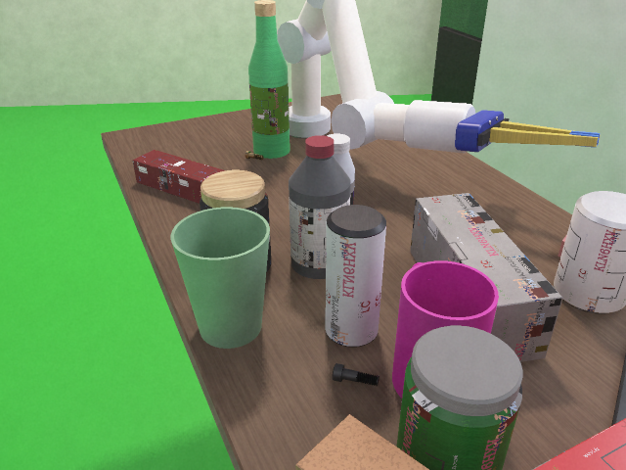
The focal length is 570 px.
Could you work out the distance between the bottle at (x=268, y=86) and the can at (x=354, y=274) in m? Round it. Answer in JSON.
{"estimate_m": 0.45}
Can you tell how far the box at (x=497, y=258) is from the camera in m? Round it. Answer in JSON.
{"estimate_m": 0.55}
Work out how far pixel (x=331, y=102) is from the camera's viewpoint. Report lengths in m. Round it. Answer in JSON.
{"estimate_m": 1.14}
